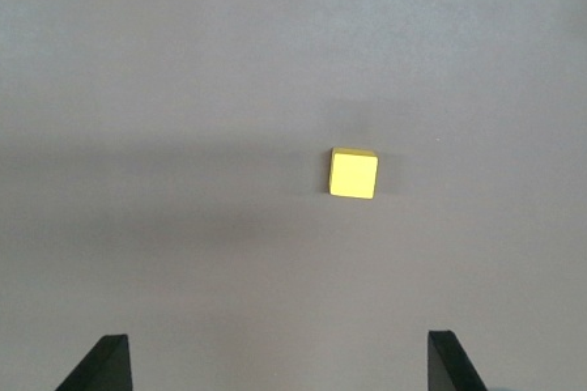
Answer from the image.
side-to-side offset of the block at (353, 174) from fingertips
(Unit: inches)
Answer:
2.4 in to the right.
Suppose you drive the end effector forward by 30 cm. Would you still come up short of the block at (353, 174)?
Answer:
Yep.
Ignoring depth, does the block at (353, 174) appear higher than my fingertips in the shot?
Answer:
Yep.
